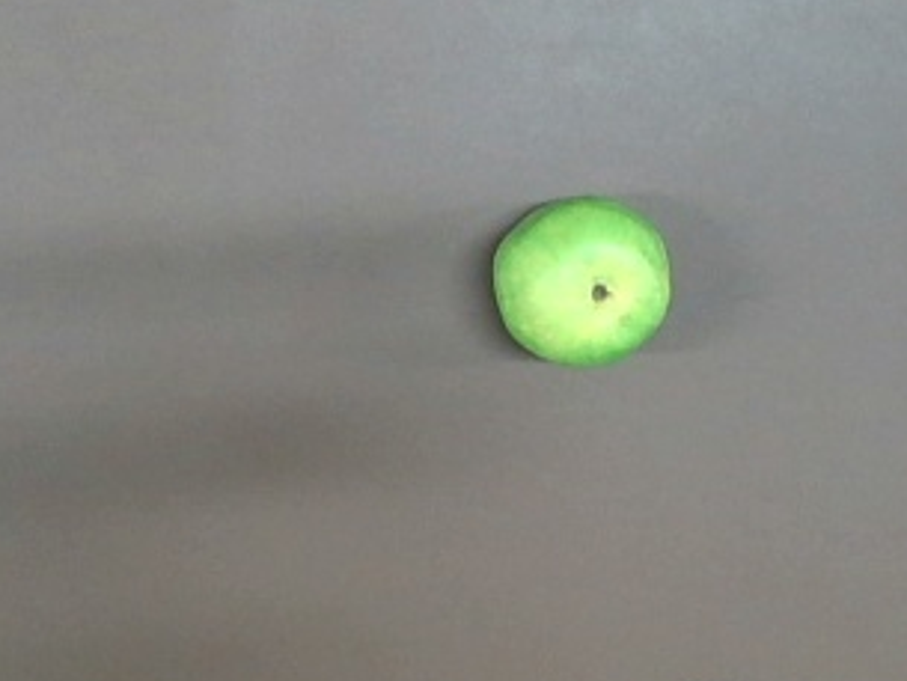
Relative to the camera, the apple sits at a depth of 490mm.
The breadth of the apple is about 76mm.
